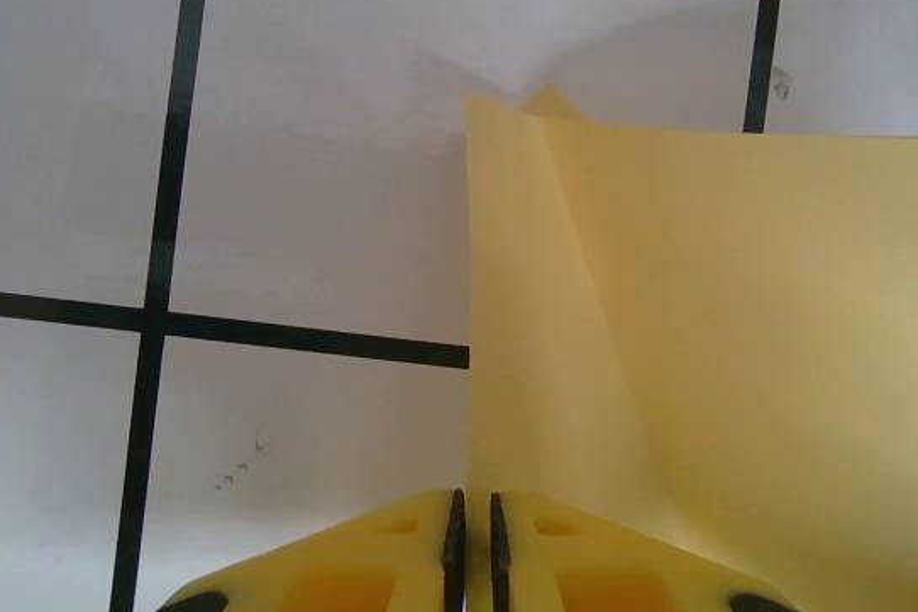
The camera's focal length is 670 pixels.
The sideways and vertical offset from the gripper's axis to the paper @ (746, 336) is 0.048 meters right and 0.009 meters up.
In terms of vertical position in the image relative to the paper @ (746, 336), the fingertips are further down.
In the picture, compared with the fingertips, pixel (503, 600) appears lower.
